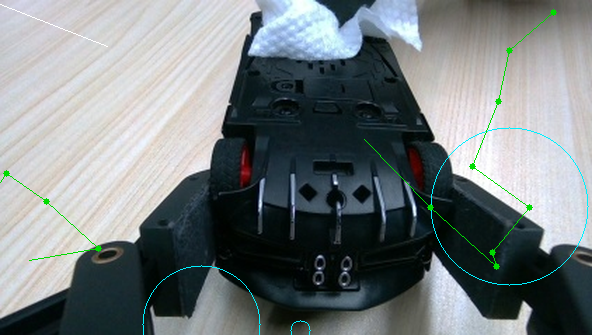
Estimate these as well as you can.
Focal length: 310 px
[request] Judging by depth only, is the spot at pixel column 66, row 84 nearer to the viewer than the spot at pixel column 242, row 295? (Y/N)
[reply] N
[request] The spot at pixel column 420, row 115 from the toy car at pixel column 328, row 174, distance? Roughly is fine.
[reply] 4 centimeters
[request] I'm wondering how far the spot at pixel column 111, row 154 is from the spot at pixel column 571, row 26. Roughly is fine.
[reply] 27 centimeters
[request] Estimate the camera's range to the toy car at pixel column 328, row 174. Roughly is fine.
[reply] 8 centimeters
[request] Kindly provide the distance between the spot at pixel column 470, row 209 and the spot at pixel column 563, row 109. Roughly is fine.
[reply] 12 centimeters
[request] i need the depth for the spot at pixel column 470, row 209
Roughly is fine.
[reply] 7 centimeters
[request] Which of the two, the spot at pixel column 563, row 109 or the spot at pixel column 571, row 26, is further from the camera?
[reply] the spot at pixel column 571, row 26
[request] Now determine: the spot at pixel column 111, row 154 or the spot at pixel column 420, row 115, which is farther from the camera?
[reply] the spot at pixel column 111, row 154
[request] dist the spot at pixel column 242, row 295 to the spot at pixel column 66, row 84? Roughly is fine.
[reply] 17 centimeters
